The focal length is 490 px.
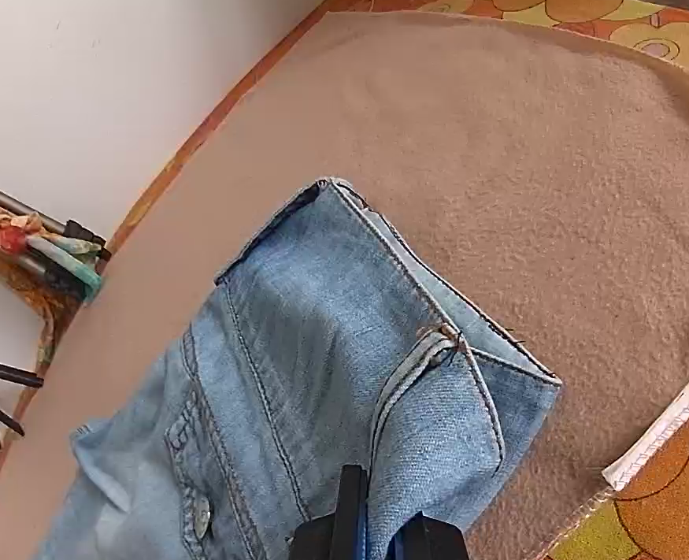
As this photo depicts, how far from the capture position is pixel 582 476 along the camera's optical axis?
12.7cm

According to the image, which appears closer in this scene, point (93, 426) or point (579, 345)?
point (579, 345)

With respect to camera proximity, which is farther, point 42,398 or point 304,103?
point 42,398

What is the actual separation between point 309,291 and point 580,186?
4.70 inches

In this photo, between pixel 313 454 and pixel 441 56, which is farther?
pixel 441 56

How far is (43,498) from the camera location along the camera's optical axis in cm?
39.5

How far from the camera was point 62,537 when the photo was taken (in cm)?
30.4

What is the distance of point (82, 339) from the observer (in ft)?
1.611

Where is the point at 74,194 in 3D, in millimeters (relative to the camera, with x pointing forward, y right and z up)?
(557, -350, 124)

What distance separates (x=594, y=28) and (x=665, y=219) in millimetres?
152

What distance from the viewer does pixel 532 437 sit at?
0.140 meters

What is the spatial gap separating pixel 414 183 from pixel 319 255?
0.083 m

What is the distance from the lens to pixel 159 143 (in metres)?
0.582

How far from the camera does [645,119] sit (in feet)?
0.581

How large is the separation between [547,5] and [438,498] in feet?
1.026

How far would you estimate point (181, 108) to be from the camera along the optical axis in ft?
1.878

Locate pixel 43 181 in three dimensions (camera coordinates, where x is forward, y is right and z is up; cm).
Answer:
(52.9, -38.3, 14.1)

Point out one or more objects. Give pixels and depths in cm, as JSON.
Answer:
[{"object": "blanket", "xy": [602, 192], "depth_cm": 17.4}]
